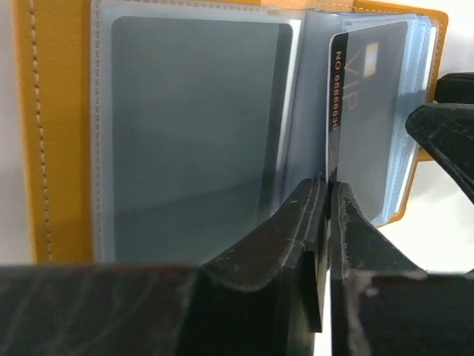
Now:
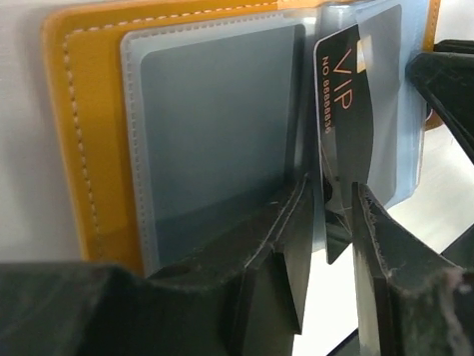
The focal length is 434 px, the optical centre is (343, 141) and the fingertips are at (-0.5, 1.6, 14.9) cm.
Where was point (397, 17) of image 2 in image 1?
[401, 35]
